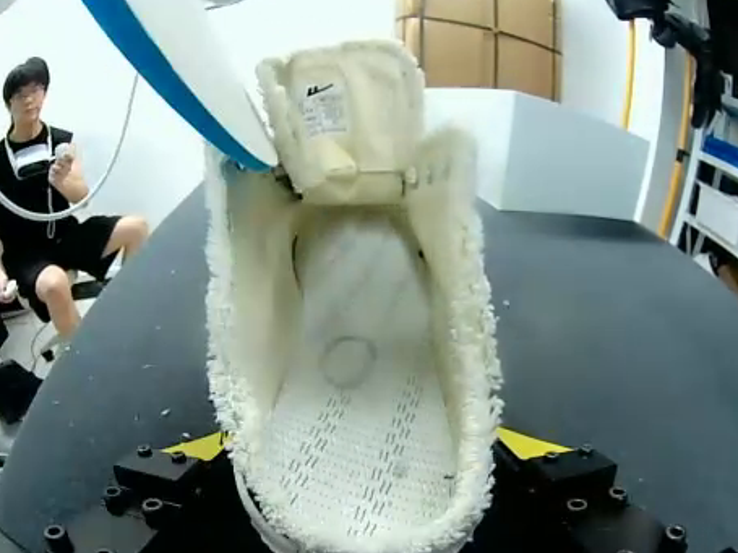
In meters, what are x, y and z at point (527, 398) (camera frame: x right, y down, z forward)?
(0.071, 0.053, 0.134)

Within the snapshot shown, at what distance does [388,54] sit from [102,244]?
1.293 meters

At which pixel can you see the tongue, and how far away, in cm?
[333, 114], 15.3 cm

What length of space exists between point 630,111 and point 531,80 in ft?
1.633

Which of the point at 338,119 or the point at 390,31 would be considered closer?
the point at 338,119

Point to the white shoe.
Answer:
[359, 399]

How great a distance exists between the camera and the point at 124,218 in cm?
104.4

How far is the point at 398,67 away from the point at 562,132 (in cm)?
30.8

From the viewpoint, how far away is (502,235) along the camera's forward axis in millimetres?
306

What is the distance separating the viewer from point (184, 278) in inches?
8.60

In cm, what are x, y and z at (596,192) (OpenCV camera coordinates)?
(31.6, -12.7, 39.5)

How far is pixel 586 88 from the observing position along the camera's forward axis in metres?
1.195

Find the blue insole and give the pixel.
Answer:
(148,25)

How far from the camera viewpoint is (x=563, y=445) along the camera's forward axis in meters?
0.110

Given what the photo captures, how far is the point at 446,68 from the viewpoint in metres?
1.234

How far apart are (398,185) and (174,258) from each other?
18.8cm

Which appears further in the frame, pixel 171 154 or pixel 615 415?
pixel 171 154

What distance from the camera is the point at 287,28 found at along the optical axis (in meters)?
1.144

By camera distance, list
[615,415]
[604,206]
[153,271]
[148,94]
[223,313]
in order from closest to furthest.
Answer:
[223,313]
[615,415]
[153,271]
[604,206]
[148,94]

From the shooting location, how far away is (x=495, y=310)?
19.7 centimetres
